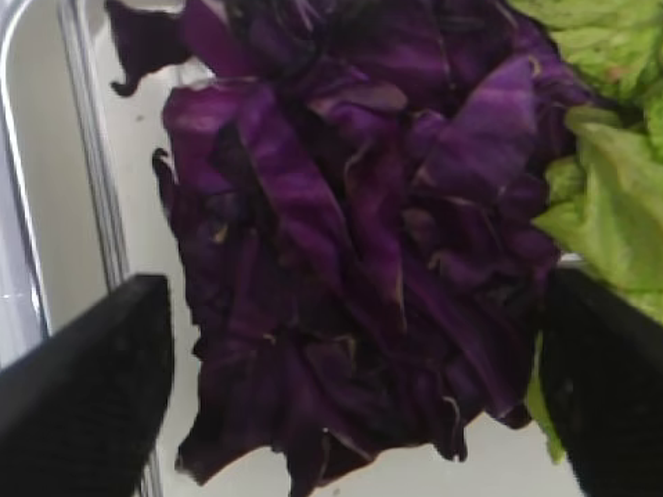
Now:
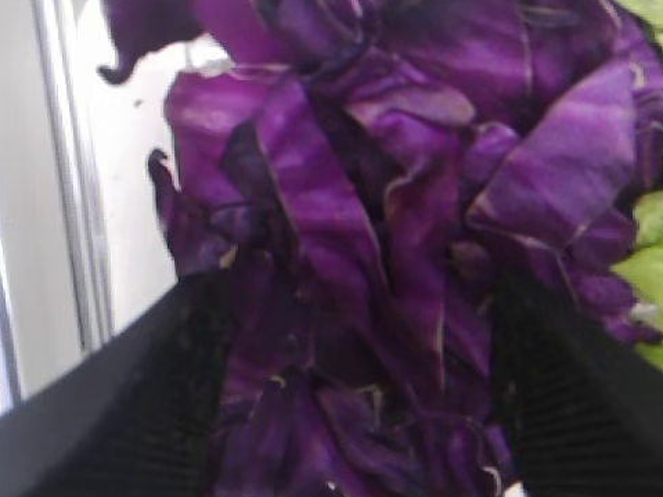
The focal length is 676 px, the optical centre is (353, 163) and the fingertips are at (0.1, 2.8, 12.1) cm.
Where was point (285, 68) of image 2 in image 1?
[257, 78]
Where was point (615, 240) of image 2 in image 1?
[529, 197]
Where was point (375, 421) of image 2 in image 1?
[352, 366]
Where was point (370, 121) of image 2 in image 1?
[326, 112]
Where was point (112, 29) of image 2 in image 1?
[120, 53]
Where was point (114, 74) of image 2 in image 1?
[123, 88]
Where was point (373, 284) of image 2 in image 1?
[341, 249]
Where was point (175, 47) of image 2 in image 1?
[168, 69]
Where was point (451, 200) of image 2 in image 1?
[398, 174]
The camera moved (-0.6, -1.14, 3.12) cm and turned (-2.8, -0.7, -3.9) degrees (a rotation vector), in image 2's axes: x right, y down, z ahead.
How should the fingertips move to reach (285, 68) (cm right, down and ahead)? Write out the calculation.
In image 1: (257, 78)
Lens distortion: small
Without the rotation = (257, 78) rotated by (2.8, 0.7, 3.9) degrees = (272, 38)
Disparity in y = 38 − 68 = -30 px
Pixels from centre = 38 − 163 = -125 px
Depth = (focal length × move down − pixels from centre × move ahead) ÷ disparity = (676 × (-1.14) − (-125) × 3.12) ÷ (-30) = (-770.64 − (-390)) ÷ (-30) = -380.64 ÷ (-30) = 12.7 cm
Right of the camera = (x − centre x) × depth ÷ focal length = (285 − 353) × 12.7 ÷ 676 = -1.3 cm
Down from the camera = (y − centre y) × depth ÷ focal length = (68 − 163) × 12.7 ÷ 676 = -1.8 cm
Offset = (right, down, depth) − fingertips = (-1.3, -1.8, 12.7) − (0.1, 2.8, 12.1) = (-1.4, -4.6, 0.6) cm
Is that point where the fingertips would close? no
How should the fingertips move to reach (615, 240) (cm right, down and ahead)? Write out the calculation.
In image 1: (529, 197)
Lens distortion: small
Without the rotation = (529, 197) rotated by (2.8, 0.7, 3.9) degrees = (536, 176)
Disparity in x = 536 − 615 = -79 px
Pixels from centre = 536 − 353 = 183 px
Depth = (focal length × move right − pixels from centre × move ahead) ÷ disparity = (676 × (-0.6) − 183 × 3.12) ÷ (-79) = (-405.6 − 570.96) ÷ (-79) = -976.56 ÷ (-79) = 12.4 cm
Right of the camera = (x − centre x) × depth ÷ focal length = (615 − 353) × 12.4 ÷ 676 = 4.8 cm
Down from the camera = (y − centre y) × depth ÷ focal length = (240 − 163) × 12.4 ÷ 676 = 1.4 cm
Offset = (right, down, depth) − fingertips = (4.8, 1.4, 12.4) − (0.1, 2.8, 12.1) = (4.7, -1.4, 0.3) cm
Is that point where the fingertips would close? maybe
